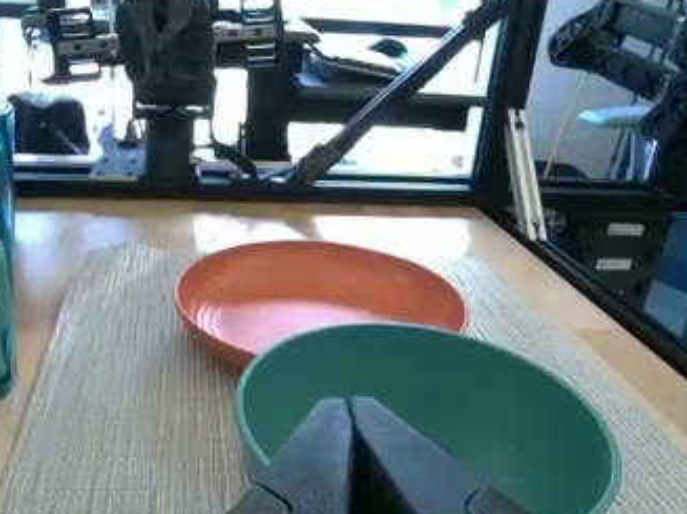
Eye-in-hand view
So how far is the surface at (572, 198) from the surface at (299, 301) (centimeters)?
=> 44.4 cm.
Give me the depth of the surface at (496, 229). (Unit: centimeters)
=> 74.6 cm.
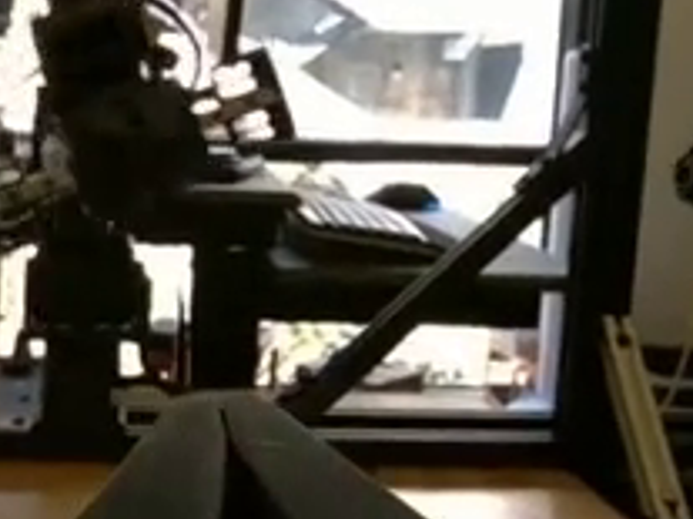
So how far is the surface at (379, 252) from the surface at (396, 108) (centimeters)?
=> 246.8 cm.
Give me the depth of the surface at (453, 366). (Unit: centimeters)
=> 109.8 cm.
